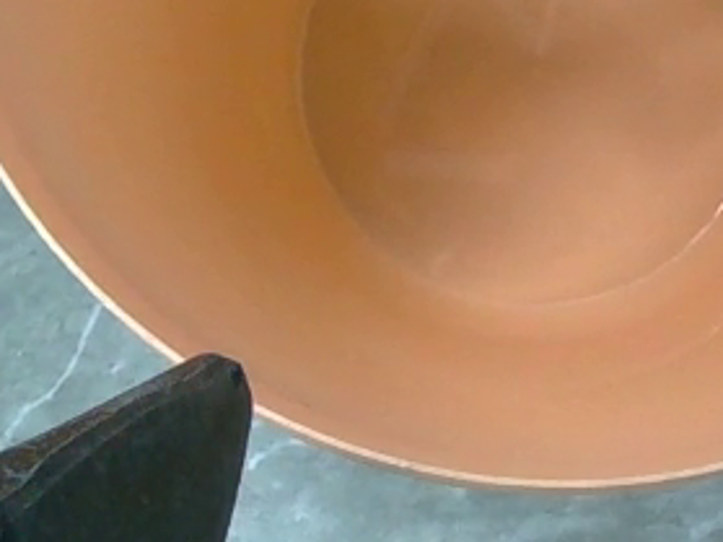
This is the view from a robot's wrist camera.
Between point <654, 102> and point <99, 6>, the object deeper in the scene is point <654, 102>.
In camera coordinates, point <638, 169> has a depth of 43.2cm.
Seen from the camera, the bucket at <540, 60> lies at a depth of 43.7cm.
The distance from the camera to point <299, 112> is 43.7cm.
Looking through the camera, point <540, 527> is about 43.7cm away.
Point <345, 133> lies at roughly 44.3cm from the camera.
